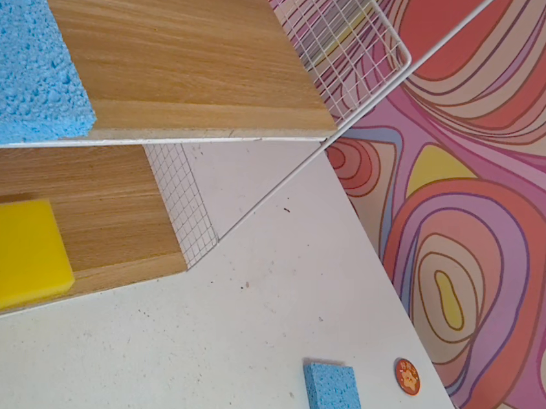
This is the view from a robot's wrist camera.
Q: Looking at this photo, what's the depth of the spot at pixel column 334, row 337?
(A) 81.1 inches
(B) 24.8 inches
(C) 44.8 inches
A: B
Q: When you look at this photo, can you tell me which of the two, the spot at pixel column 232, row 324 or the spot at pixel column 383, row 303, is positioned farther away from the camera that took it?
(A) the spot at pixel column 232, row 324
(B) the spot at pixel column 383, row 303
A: B
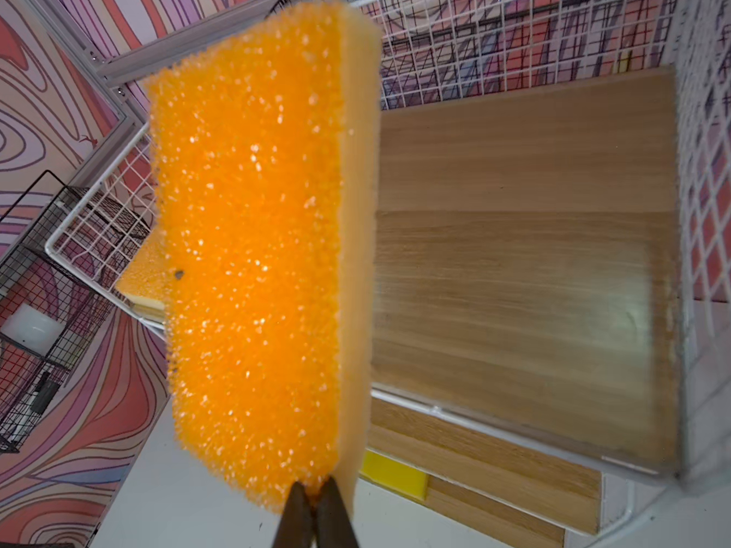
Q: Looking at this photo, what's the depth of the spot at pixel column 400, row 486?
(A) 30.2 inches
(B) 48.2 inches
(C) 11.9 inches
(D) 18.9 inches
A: D
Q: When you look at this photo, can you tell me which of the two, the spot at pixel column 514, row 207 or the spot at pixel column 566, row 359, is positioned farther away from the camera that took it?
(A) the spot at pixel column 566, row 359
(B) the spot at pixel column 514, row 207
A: B
